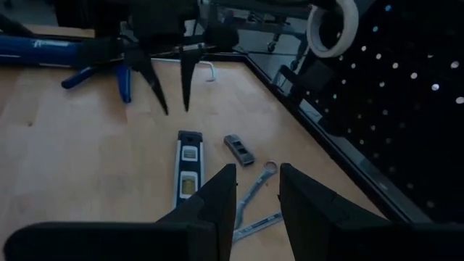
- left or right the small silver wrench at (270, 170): Right.
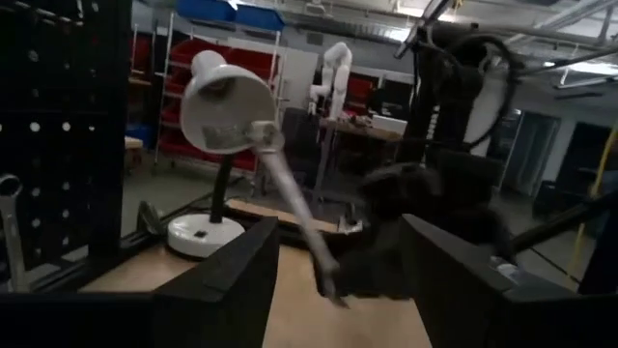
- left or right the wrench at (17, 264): Left.
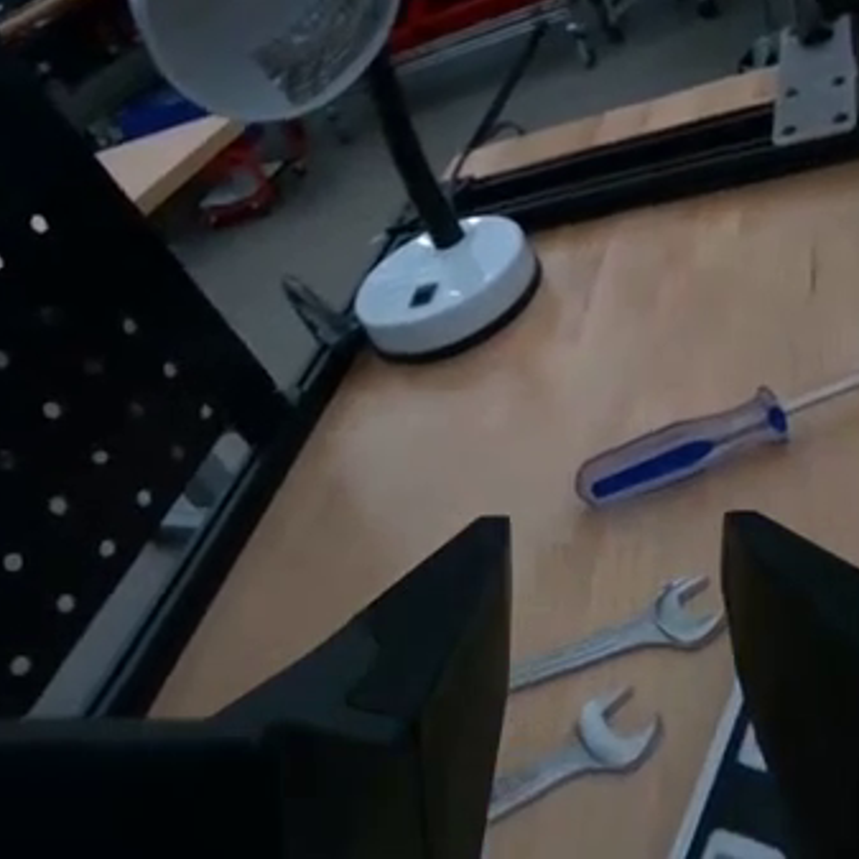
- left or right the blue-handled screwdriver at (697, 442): Right.
